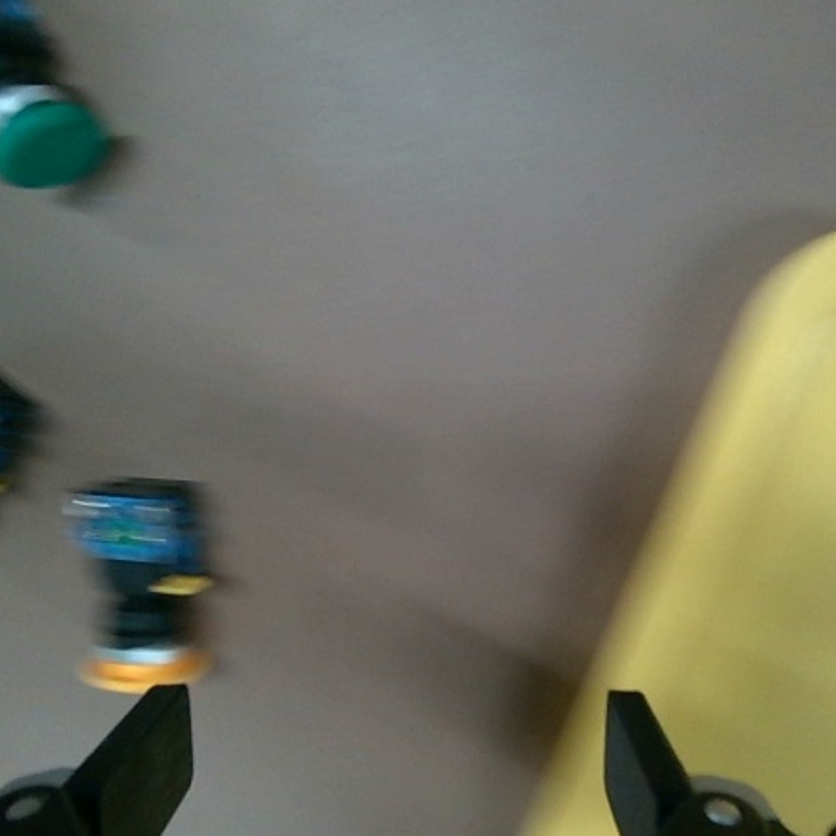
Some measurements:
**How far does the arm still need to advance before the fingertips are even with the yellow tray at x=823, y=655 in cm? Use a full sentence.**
Looking down the gripper's axis, the fingertips are behind the yellow tray by 7.2 cm.

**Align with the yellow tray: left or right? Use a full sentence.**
In the photo, the yellow tray is found to the right of the gripper.

